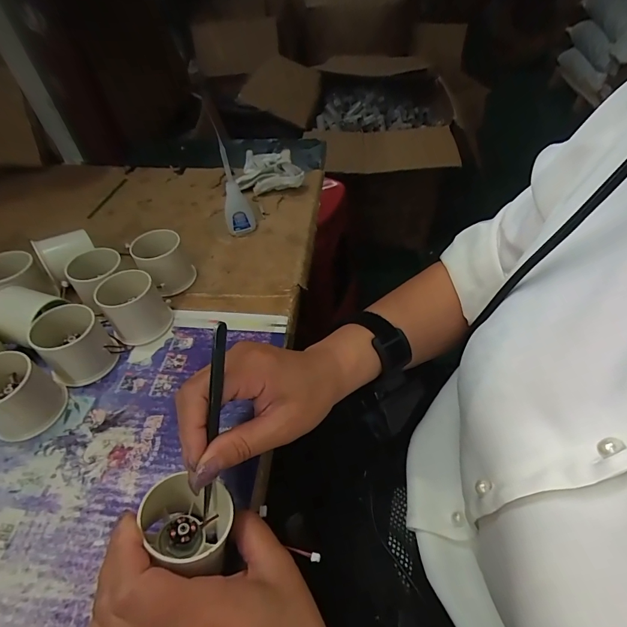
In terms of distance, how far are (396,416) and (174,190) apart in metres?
0.45

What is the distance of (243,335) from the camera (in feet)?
1.18

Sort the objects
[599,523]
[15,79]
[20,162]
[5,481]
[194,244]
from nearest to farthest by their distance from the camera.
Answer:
[599,523], [5,481], [194,244], [15,79], [20,162]

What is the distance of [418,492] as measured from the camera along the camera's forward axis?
285mm

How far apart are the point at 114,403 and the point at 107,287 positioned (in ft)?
0.37

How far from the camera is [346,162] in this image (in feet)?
3.75

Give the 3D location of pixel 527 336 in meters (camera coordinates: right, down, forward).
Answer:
(0.121, 0.013, 0.207)

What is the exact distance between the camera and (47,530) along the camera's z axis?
0.25m

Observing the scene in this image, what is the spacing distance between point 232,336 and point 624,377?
290mm

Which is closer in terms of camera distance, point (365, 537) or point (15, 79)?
point (365, 537)

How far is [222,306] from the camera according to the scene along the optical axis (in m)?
0.38

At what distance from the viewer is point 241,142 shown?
631mm

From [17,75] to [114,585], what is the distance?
0.67 m

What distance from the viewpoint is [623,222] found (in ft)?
0.61

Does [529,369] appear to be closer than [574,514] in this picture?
No

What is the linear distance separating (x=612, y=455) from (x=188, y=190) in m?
0.55

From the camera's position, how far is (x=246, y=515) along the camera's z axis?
23.3 centimetres

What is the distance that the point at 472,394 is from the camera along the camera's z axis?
227 millimetres

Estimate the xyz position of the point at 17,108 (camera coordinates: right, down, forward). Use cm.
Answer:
(-44.3, -30.7, 55.0)

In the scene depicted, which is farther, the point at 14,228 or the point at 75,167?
the point at 75,167

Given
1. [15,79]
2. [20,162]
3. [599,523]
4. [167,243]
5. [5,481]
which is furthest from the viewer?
[20,162]

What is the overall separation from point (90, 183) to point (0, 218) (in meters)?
0.13

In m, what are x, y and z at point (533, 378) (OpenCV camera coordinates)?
(0.118, 0.035, 0.197)
